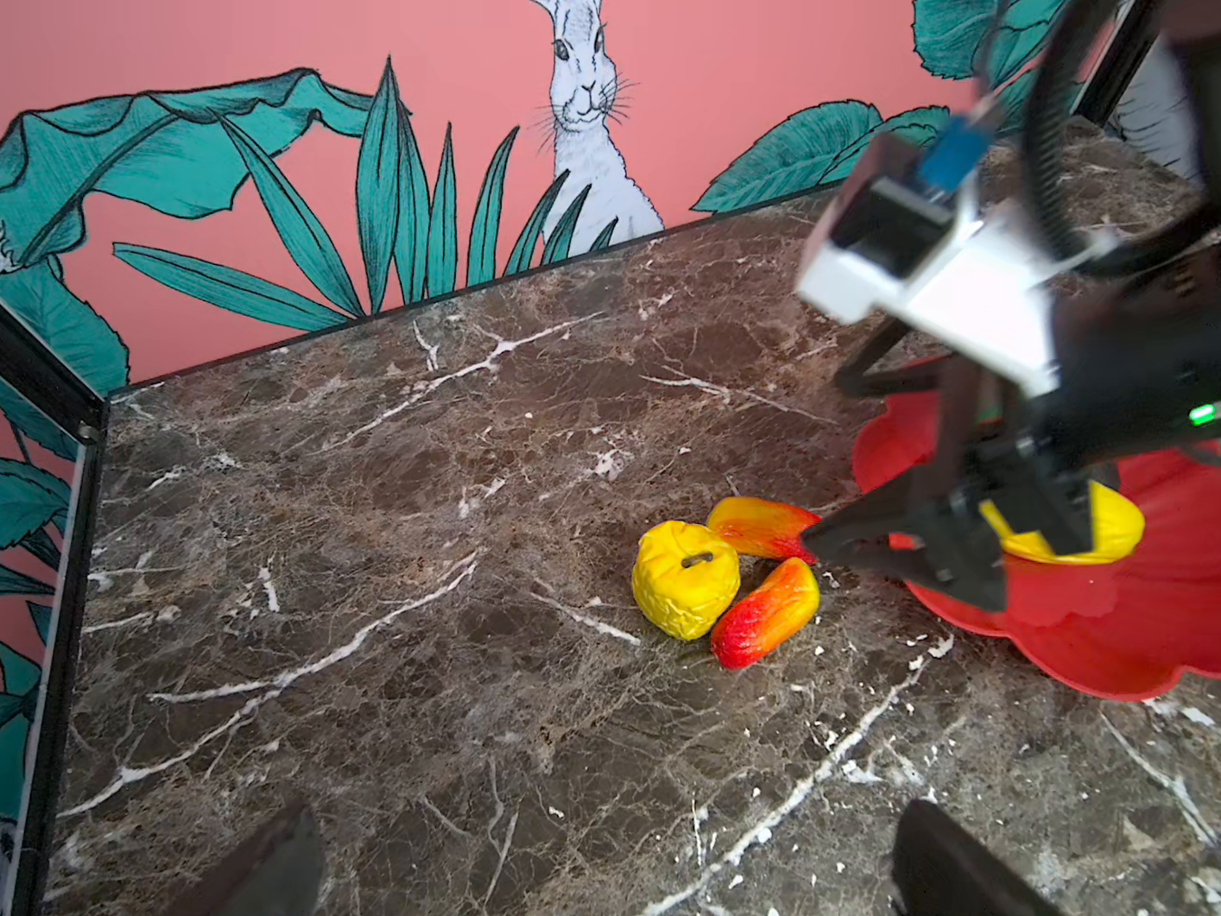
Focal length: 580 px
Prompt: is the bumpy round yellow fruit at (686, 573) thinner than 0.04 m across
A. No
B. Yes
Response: A

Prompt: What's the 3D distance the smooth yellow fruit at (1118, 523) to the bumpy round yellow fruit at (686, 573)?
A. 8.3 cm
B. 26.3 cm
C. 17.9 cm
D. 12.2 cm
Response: B

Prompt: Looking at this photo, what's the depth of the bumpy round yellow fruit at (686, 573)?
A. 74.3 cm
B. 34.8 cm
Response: B

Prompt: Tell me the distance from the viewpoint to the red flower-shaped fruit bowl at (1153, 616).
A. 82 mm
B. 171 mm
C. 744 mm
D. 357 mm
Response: D

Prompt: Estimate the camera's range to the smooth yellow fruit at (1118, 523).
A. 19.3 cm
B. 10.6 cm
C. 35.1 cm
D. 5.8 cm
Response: C

